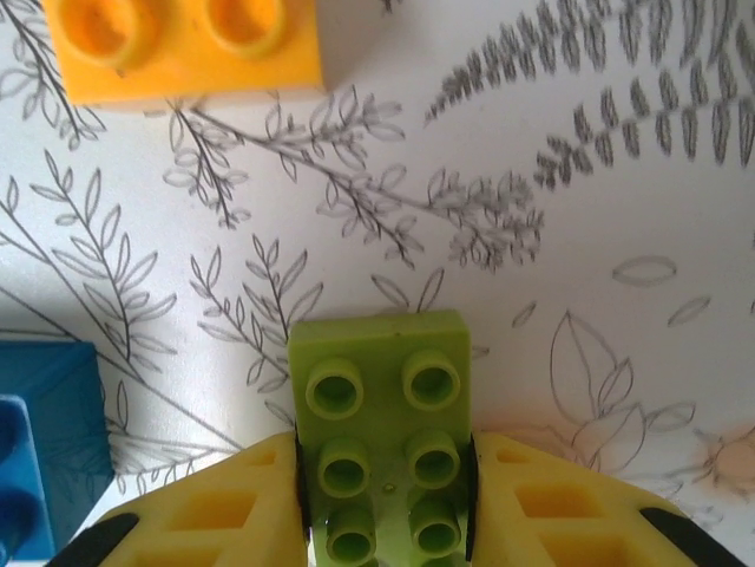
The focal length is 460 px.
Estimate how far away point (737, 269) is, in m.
0.089
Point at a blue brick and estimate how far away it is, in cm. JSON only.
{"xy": [35, 449], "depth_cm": 7.0}
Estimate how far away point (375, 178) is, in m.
0.080
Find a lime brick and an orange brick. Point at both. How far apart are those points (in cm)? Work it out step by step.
Lime brick: pixel (380, 401), depth ≈ 8.2 cm
Orange brick: pixel (189, 41), depth ≈ 5.4 cm
Difference in the image plane ≈ 5.5 cm
Depth difference = 8.2 − 5.4 = 2.8 cm
Straight-line distance = √(difference in the image plane² + depth difference²) = √(5.5² + 2.8²) = 6.2 cm
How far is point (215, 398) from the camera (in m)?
0.090
